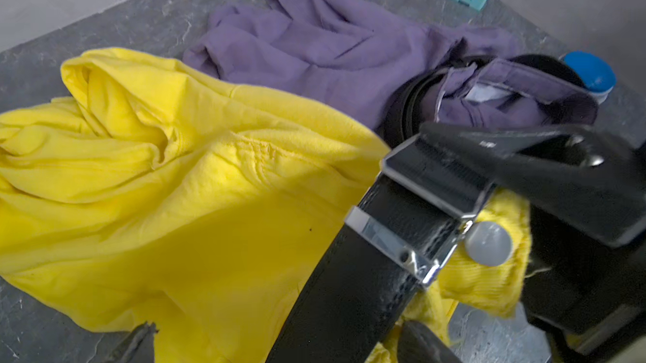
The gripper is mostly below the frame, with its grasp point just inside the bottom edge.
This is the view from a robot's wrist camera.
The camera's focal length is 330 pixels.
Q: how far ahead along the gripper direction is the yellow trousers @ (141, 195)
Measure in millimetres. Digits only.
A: 215
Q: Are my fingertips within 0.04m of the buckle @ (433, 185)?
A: no
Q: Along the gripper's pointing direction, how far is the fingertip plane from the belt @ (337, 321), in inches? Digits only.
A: 1
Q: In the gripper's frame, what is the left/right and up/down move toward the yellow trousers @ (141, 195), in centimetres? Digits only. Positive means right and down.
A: (-14, 9)
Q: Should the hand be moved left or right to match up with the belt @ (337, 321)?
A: right
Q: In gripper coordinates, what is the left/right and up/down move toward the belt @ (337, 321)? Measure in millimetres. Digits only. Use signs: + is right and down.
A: (23, 23)
